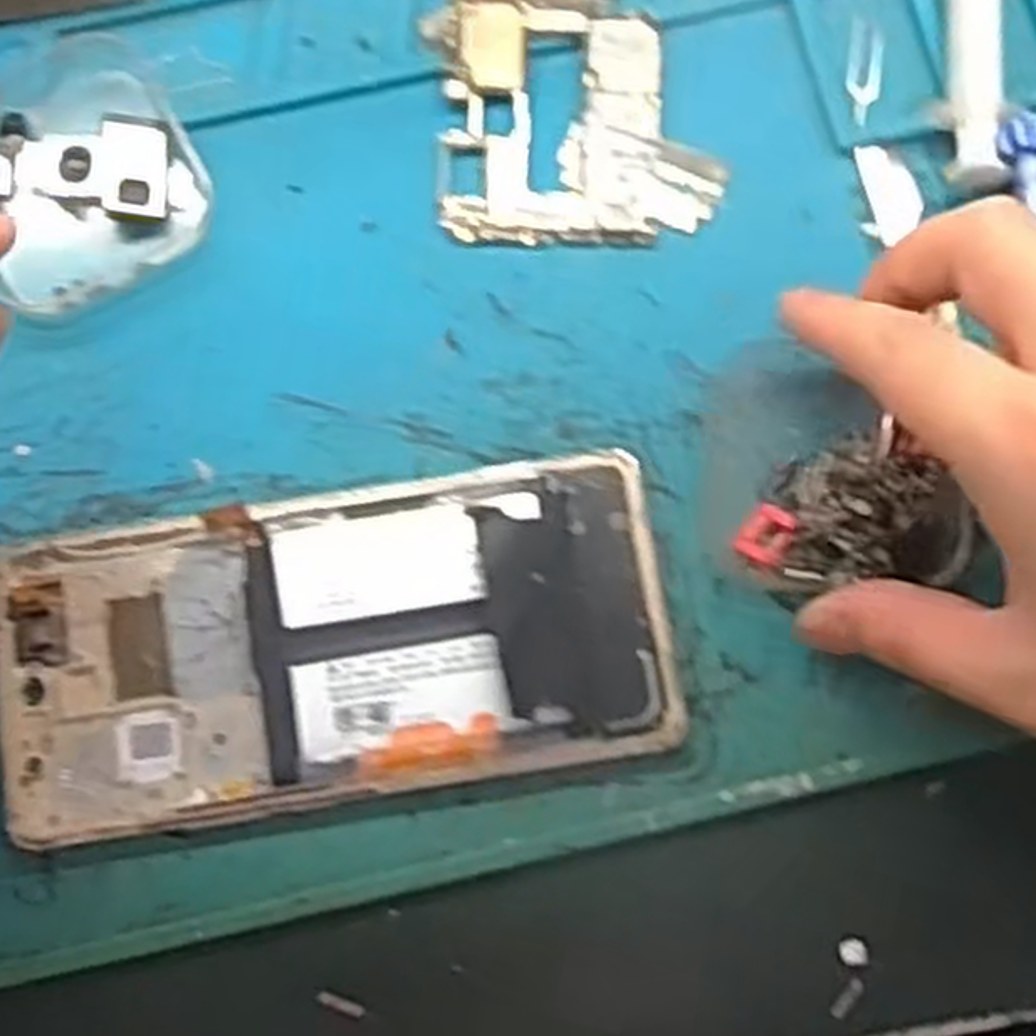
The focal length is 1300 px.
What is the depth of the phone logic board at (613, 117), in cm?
34.9
